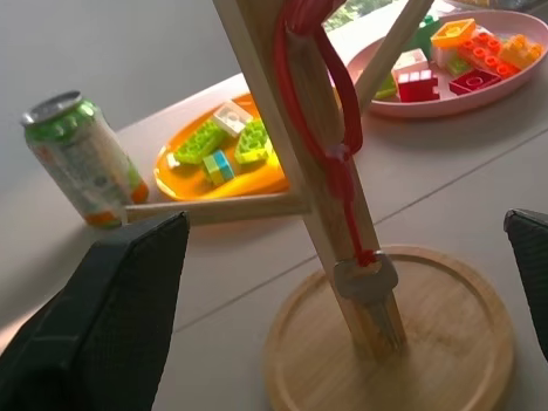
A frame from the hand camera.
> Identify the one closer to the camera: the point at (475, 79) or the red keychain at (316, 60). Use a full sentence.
From the camera's viewpoint, the closer of the point at (475, 79) and the red keychain at (316, 60) is the red keychain at (316, 60).
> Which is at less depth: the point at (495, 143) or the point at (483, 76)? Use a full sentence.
Between the point at (495, 143) and the point at (483, 76), the one that comes first in depth is the point at (495, 143).
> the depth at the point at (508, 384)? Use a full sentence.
The point at (508, 384) is at a depth of 19.6 centimetres.
